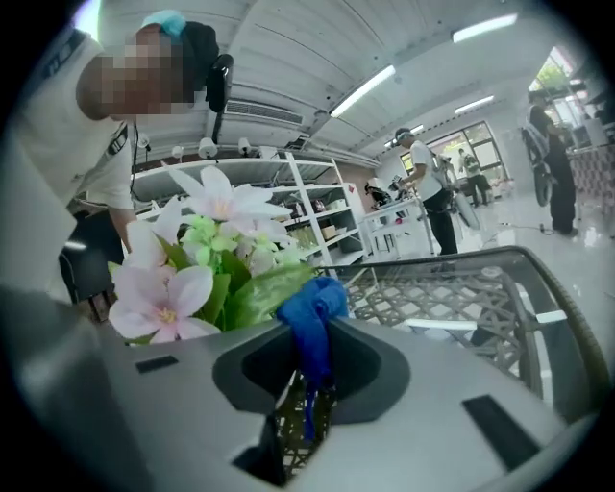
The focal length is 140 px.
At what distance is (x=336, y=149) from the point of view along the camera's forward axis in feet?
10.316

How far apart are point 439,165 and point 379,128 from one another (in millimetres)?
3225

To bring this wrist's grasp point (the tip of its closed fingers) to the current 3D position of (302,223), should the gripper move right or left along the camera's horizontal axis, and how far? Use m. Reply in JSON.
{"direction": "left", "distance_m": 0.140}

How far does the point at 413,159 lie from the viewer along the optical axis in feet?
3.668

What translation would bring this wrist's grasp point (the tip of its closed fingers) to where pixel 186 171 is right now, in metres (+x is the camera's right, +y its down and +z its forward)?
(-1.301, -0.800, 1.014)

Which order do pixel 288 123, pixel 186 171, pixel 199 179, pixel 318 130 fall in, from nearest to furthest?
pixel 186 171
pixel 199 179
pixel 288 123
pixel 318 130

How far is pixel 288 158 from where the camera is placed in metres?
1.858

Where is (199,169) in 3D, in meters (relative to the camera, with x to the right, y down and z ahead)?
(-1.212, -0.789, 1.204)

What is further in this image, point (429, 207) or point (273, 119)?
point (273, 119)

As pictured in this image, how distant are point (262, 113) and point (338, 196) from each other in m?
1.878

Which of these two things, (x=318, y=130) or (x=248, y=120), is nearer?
(x=248, y=120)

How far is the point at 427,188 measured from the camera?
1.128m

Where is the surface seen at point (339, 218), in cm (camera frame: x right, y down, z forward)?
(51.1, -48.8, 276.4)

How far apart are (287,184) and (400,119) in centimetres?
343.4

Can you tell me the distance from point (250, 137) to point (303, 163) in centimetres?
98.6

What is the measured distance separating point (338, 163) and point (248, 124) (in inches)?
112.35

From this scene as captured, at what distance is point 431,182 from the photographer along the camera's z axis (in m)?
1.073

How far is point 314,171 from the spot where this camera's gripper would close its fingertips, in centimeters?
279.0

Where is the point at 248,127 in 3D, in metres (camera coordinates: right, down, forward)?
(-0.947, -1.697, 1.667)

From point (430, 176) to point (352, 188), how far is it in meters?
1.809

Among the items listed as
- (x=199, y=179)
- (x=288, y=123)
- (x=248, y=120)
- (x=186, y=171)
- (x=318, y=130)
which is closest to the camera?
(x=186, y=171)

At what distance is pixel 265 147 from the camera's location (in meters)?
1.719

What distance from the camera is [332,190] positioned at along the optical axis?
103.79 inches

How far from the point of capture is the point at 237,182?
1.870m

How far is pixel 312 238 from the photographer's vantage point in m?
1.909

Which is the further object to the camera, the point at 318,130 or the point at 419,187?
the point at 318,130
